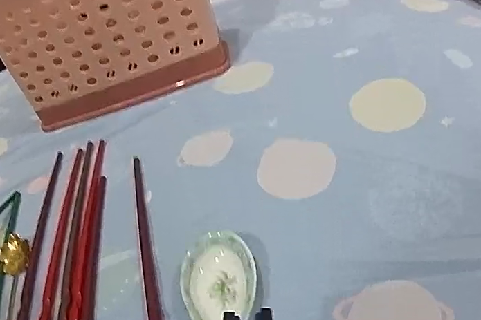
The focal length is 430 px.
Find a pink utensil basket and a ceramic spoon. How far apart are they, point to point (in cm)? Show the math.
Pink utensil basket: at (108, 21), depth: about 29.6 cm
Ceramic spoon: at (219, 268), depth: about 21.7 cm
Gap across the image: about 20.1 cm
Depth gap = 29.6 - 21.7 = 7.9 cm
Total distance = sqrt(gap across the image^2 + depth gap^2) = sqrt(20.1^2 + 7.9^2) = 21.6 cm
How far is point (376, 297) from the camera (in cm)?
18.7
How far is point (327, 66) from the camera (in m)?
0.31
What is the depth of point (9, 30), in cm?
28.7
